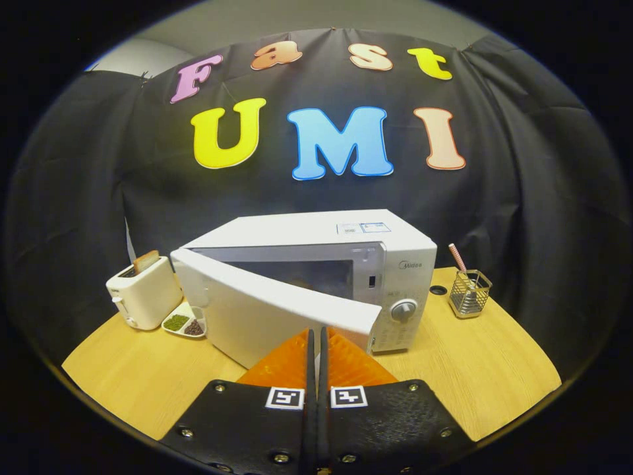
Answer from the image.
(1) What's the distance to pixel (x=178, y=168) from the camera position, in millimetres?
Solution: about 725 mm
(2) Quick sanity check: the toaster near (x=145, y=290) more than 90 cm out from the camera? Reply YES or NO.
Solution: NO
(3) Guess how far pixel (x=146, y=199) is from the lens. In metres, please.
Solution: about 0.753 m
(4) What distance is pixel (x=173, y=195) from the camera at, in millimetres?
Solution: about 753 mm
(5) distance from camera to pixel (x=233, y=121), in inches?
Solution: about 26.7 in
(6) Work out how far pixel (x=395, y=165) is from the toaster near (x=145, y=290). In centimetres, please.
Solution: about 88.5 cm
